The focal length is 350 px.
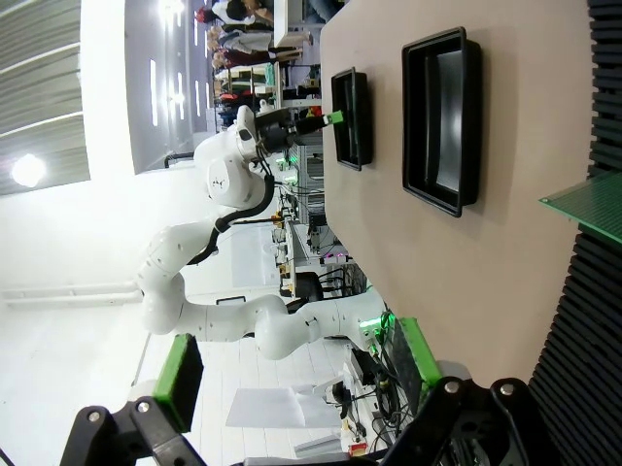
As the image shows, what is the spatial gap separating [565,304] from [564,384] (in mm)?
63

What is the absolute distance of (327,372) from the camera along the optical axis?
11.617 ft

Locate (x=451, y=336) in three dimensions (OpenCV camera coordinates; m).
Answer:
(0.176, 0.122, 0.414)

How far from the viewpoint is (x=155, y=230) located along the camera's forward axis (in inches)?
177.36

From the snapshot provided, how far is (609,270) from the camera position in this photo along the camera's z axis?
0.16 meters

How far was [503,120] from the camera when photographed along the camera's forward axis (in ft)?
0.91

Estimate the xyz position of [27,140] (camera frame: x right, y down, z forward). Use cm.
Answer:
(-397.2, -140.3, 356.6)

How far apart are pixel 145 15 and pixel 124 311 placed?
4399mm

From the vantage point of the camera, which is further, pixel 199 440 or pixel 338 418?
pixel 199 440

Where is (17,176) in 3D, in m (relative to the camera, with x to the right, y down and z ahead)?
(-2.966, -0.650, 2.564)

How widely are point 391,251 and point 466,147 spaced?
313 millimetres

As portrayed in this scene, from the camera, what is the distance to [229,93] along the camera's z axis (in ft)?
12.69

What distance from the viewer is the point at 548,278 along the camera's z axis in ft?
0.80

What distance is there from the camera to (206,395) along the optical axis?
318.4cm

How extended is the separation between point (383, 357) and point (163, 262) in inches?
26.74

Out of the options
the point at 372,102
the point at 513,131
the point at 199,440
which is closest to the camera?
the point at 513,131

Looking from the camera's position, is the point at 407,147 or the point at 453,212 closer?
the point at 453,212

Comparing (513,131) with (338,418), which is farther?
(338,418)

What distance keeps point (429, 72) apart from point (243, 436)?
311.6 centimetres

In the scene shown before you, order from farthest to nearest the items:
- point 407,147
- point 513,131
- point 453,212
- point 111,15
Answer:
point 111,15
point 407,147
point 453,212
point 513,131

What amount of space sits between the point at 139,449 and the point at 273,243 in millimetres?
2822

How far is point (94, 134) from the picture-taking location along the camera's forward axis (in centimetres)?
379.3

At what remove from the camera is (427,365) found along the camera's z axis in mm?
105
